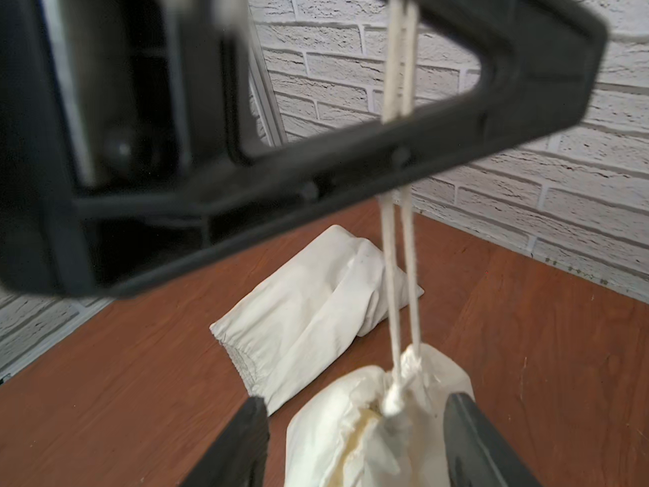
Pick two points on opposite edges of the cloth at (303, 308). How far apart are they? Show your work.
Real span ≈ 14.5 cm
Opposite edges: (273, 273), (341, 353)
Span in pixels = sqrt((341 - 273)^2 + (353 - 273)^2) = 105 px
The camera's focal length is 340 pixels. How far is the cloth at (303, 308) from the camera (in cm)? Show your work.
Distance from the camera = focal length * real span / span in pixels = 340 * 14.5 / 105 = 47.0 cm
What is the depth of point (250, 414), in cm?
8.4
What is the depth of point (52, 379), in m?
0.512
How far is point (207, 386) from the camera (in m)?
0.469
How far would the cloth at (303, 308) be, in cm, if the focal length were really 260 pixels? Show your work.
Distance from the camera = focal length * real span / span in pixels = 260 * 14.5 / 105 = 35.9 cm
